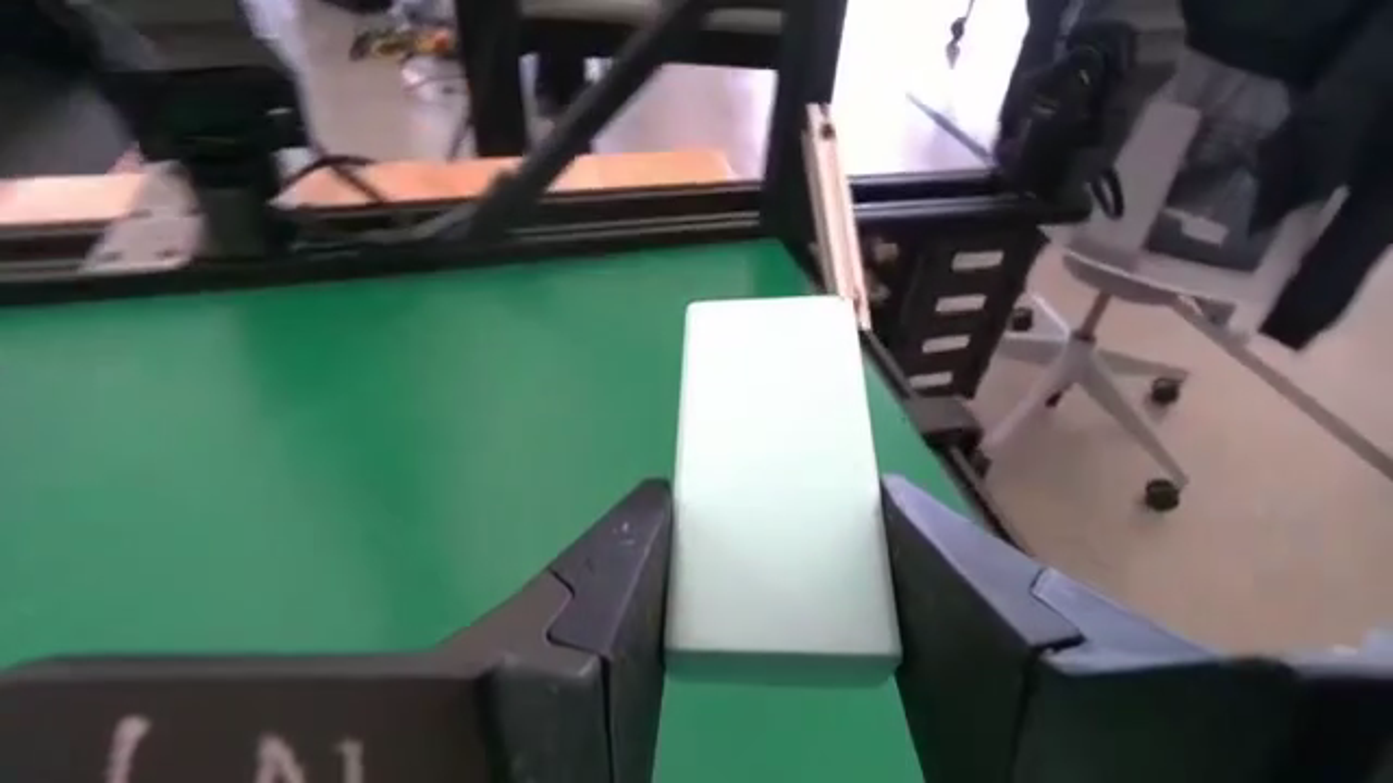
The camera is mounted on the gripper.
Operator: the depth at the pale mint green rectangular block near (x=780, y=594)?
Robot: 8.9 centimeters
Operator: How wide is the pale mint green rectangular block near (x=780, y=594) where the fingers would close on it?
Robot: 2.8 centimeters
